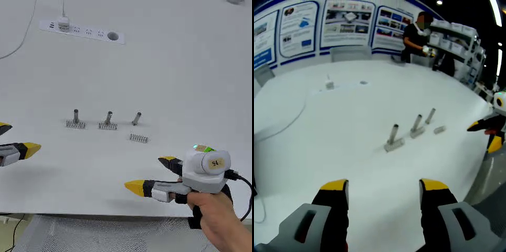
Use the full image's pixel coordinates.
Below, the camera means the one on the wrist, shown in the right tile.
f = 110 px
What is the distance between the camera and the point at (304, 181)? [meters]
Somewhere near 0.165 meters.
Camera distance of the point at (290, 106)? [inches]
That's 12.4 inches.
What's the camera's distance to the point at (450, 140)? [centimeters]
It's roughly 31.4 centimeters from the lens.
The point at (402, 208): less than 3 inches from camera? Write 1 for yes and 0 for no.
0
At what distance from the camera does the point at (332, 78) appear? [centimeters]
I'd estimate 51.8 centimeters.
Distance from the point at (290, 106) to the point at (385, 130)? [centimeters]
Just about 36.2 centimeters.
